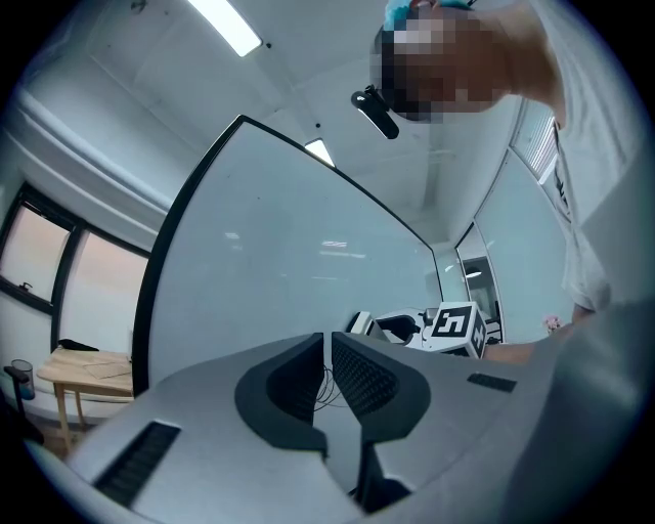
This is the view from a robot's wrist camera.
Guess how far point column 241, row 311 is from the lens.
0.184 metres.

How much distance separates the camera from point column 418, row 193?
2.566 metres.

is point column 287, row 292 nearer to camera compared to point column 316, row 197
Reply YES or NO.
YES.

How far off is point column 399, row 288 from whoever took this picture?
0.478 metres.

